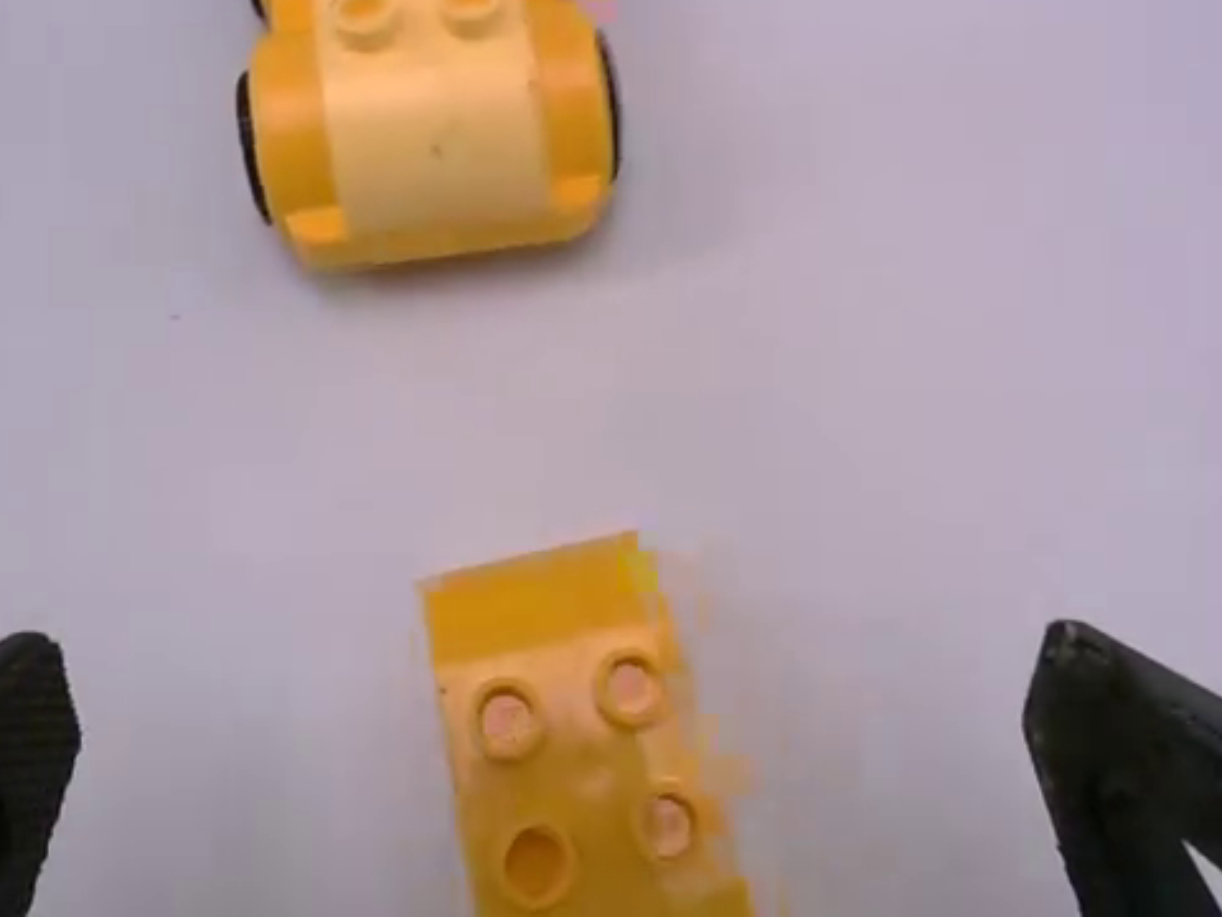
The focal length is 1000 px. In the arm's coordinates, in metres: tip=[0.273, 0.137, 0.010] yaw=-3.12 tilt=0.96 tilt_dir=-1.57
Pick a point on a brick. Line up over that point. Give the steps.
Brick: at (583, 725)
Spot straight below the gripper: (542, 717)
Offset right in the image ≈ 0.005 m
Offset up in the image ≈ -0.001 m
Image right, in the arm's axes = (cos(yaw), sin(yaw)) = (cos(-3.12), sin(-3.12)) = (-1.000, -0.022)
Image up, in the arm's axes = (-sin(yaw), cos(yaw)) = (0.022, -1.000)
Move = offset right * image right + offset up * image up = 0.005 * (-1.000, -0.022) + (-0.001) * (0.022, -1.000) = (-0.005, 0.001) m
New position = tip + move = (0.273, 0.137) + (-0.005, 0.001) = (0.268, 0.138) m
Length of the move = sqrt((-0.005)^2 + 0.001^2) = 0.005 m
Lined up before the move (within 0.02 m)? 0.005 < 0.02, so yes
